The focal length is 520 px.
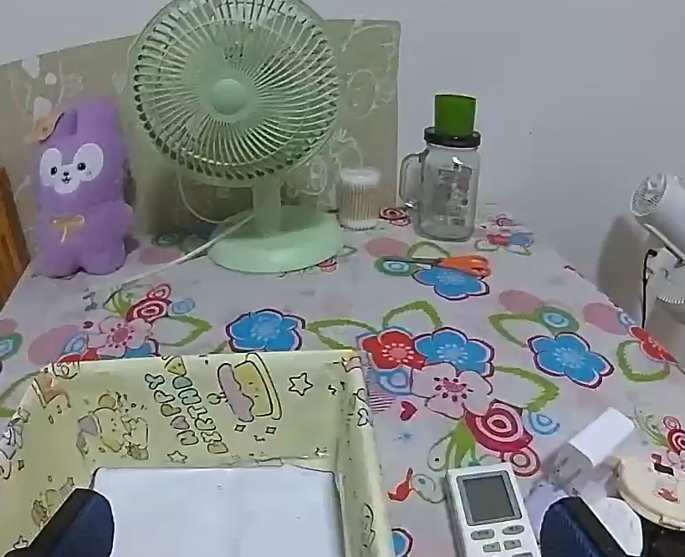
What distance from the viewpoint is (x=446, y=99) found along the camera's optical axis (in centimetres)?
59.6

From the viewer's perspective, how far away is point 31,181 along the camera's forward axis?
2.027 feet

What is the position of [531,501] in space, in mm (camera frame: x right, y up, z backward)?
(125, -141, -295)

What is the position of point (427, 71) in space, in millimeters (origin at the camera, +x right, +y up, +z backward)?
(124, 303, -699)

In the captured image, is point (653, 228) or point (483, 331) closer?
point (483, 331)

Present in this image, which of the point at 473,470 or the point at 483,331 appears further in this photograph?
the point at 483,331

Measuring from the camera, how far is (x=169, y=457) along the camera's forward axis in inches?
11.96

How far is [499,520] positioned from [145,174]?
61.3 cm

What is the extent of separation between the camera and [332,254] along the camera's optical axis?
62.5 centimetres

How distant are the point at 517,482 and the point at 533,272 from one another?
33.1cm

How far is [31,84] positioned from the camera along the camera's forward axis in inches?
22.28

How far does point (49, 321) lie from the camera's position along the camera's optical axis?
1.646 ft

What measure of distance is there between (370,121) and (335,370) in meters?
0.513

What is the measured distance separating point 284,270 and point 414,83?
0.343 metres

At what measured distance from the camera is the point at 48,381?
0.881ft

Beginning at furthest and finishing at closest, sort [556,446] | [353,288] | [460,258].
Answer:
1. [460,258]
2. [353,288]
3. [556,446]

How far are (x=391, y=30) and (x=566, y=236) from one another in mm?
490

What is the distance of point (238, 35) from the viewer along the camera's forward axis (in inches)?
17.04

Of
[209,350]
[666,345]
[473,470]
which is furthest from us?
[666,345]

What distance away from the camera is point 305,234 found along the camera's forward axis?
63.2cm

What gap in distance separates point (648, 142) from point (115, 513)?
3.290 ft

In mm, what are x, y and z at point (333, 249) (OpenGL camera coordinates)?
(-11, 35, -629)

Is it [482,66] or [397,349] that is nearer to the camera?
[397,349]
